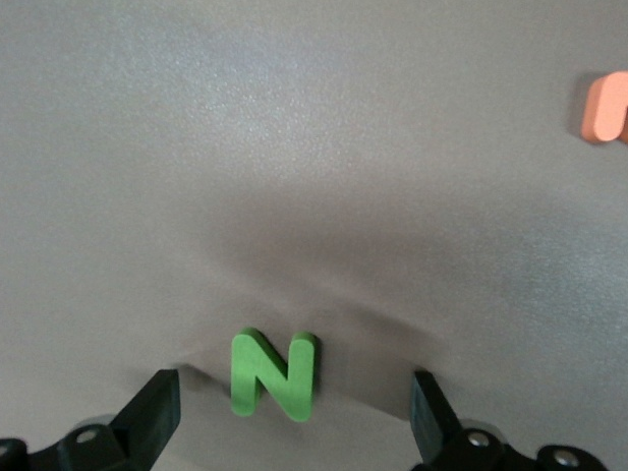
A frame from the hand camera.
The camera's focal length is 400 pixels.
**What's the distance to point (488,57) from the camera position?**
About 12.5 cm from the camera.

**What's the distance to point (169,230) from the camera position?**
About 14.3 cm from the camera.

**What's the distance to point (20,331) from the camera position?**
About 15.4 cm from the camera.

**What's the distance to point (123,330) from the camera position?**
About 15.0 cm from the camera.

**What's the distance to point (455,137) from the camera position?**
About 12.9 cm from the camera.

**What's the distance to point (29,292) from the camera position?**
About 15.1 cm from the camera.

